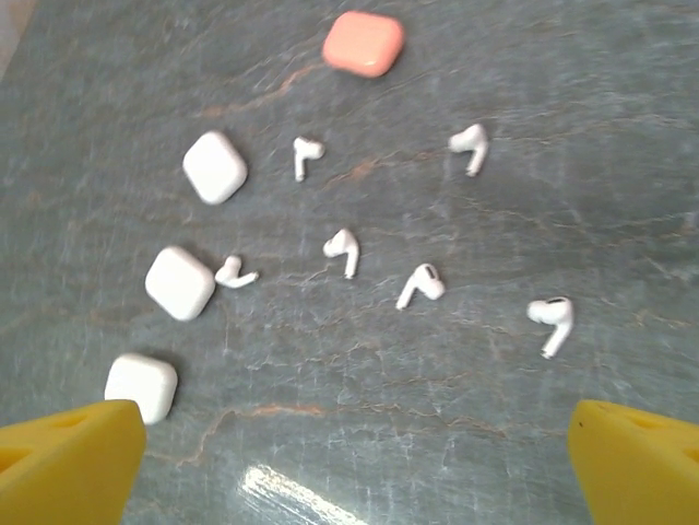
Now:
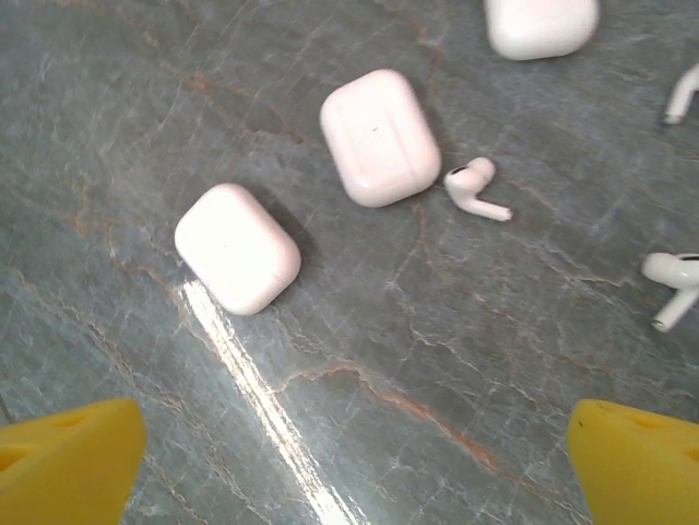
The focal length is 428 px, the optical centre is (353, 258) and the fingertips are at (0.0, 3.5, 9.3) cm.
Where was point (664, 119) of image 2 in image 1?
[300, 179]
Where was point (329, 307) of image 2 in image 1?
[203, 385]
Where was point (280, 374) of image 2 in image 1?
[195, 444]
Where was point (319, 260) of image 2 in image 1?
[187, 364]
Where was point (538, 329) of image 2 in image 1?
[303, 320]
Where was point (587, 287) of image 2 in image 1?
[312, 282]
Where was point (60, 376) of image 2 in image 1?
out of view
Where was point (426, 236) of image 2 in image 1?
[229, 313]
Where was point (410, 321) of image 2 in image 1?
[243, 363]
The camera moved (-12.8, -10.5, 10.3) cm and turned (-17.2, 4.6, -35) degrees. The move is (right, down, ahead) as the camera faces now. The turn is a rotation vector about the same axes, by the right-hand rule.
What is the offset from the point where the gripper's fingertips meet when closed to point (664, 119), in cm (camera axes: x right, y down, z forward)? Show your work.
In image 1: (300, 179)
Lens distortion: small
Without the rotation = (300, 179) rotated by (17.2, -4.6, 35) degrees = (362, 11)
Disparity in x = 362 - 664 = -302 px
Pixels from centre = 362 - 353 = 9 px
Depth = (focal length * move right - pixels from centre * move ahead) / disparity = (428 * (-12.8) - 9 * 10.3) / (-302) = (-5478.4 - 92.7) / (-302) = -5571.1 / (-302) = 18.4 cm
Right of the camera = (x - centre x) * depth / focal length = (664 - 353) * 18.4 / 428 = 13.4 cm
Down from the camera = (y - centre y) * depth / focal length = (119 - 258) * 18.4 / 428 = -6.0 cm
Offset = (right, down, depth) - fingertips = (13.4, -6.0, 18.4) - (0.0, 3.5, 9.3) = (13.4, -9.5, 9.1) cm
Between the fingers? no
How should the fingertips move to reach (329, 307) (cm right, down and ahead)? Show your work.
In image 1: (203, 385)
Lens distortion: small
Without the rotation = (203, 385) rotated by (17.2, -4.6, 35) degrees = (158, 142)
Disparity in x = 158 - 329 = -171 px
Pixels from centre = 158 - 353 = -195 px
Depth = (focal length * move right - pixels from centre * move ahead) / disparity = (428 * (-12.8) - (-195) * 10.3) / (-171) = (-5478.4 - (-2008.5)) / (-171) = -3469.9 / (-171) = 20.3 cm
Right of the camera = (x - centre x) * depth / focal length = (329 - 353) * 20.3 / 428 = -1.1 cm
Down from the camera = (y - centre y) * depth / focal length = (307 - 258) * 20.3 / 428 = 2.3 cm
Offset = (right, down, depth) - fingertips = (-1.1, 2.3, 20.3) - (0.0, 3.5, 9.3) = (-1.1, -1.2, 11.0) cm
Between the fingers? no
